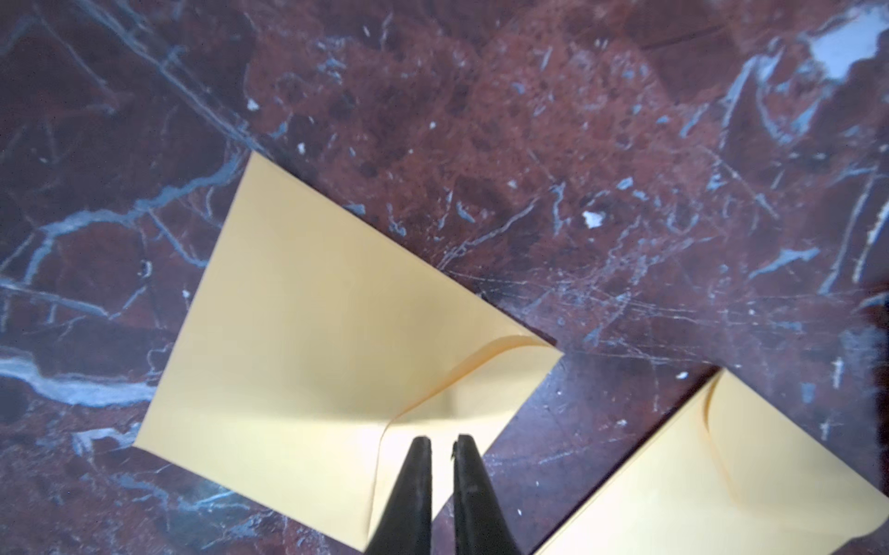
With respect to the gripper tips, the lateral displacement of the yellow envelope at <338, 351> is 35 mm left.
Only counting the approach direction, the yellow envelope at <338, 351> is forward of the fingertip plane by 19 mm.
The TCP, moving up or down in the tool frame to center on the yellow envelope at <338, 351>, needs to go 20 mm up.
